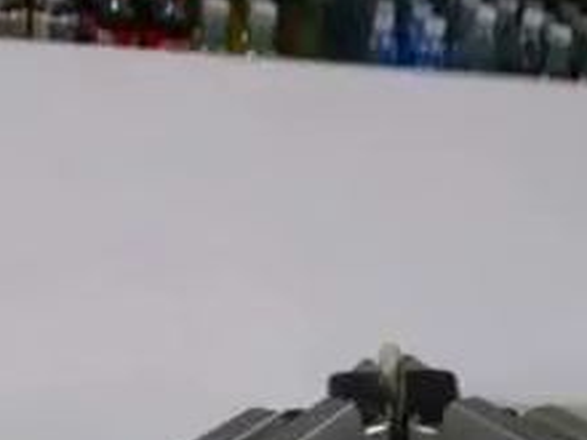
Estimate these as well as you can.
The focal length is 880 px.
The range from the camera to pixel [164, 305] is 33.5 cm.
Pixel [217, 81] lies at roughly 50.3 cm from the camera.
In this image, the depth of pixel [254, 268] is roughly 36.2 cm.
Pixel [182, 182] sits 40.8 cm from the camera.
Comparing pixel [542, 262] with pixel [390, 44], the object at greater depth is pixel [390, 44].
